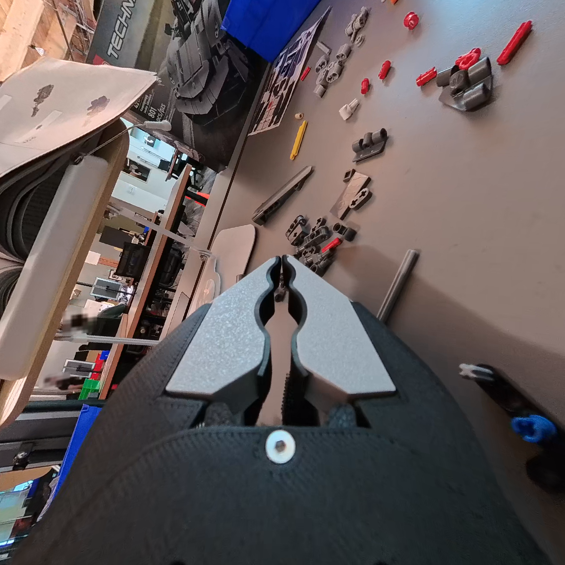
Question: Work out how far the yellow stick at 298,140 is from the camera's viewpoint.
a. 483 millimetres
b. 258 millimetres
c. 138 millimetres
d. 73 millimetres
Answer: b

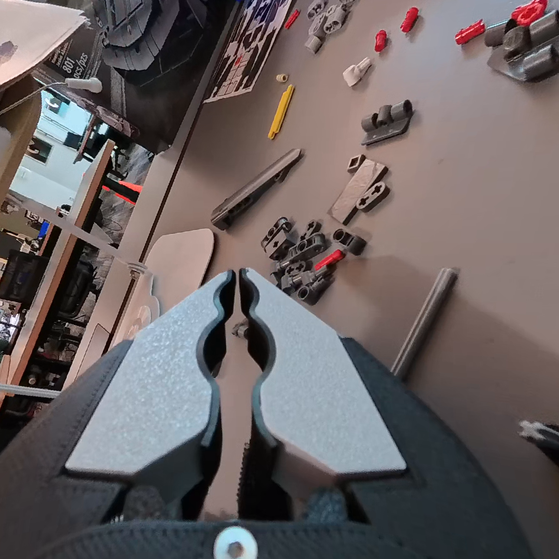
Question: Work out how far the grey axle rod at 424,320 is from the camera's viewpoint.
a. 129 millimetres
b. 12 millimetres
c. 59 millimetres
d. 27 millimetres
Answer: a

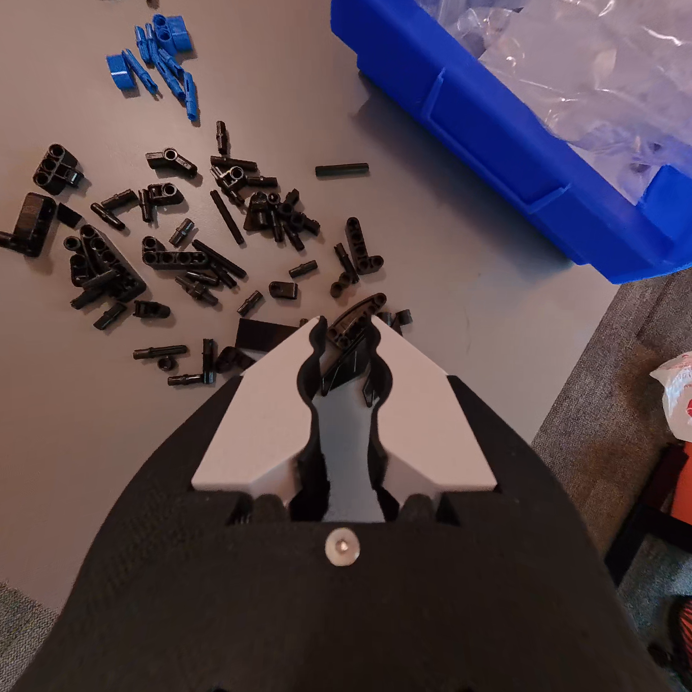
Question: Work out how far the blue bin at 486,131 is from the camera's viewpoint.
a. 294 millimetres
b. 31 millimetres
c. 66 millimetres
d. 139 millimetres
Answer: d

